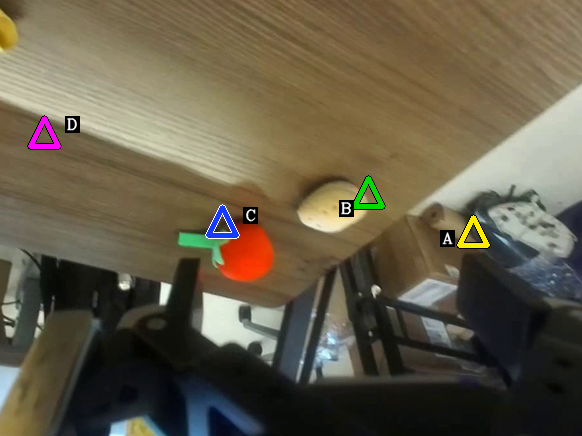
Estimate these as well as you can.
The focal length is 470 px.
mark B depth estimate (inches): 15.8
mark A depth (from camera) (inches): 64.5
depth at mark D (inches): 12.3
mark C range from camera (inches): 16.1
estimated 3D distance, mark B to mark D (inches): 9.9
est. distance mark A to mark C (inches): 55.0
